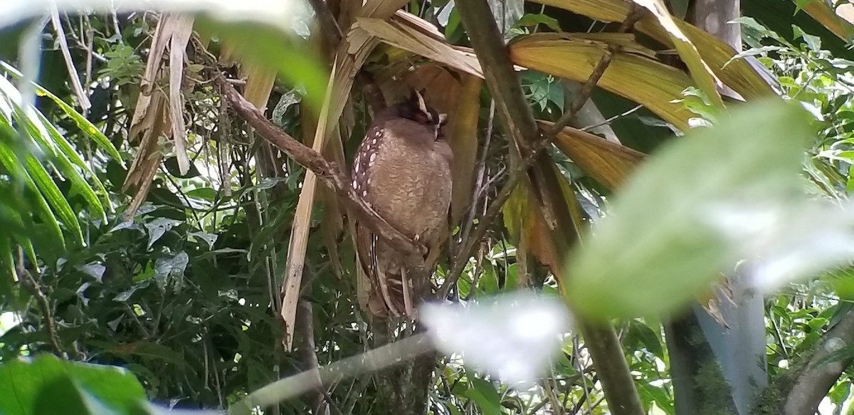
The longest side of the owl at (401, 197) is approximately 0.41 m.
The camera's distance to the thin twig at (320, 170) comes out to 1.32 m.
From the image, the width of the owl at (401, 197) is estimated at 0.17 m.
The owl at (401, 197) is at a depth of 1.62 m.
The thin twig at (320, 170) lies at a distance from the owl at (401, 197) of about 0.32 m.
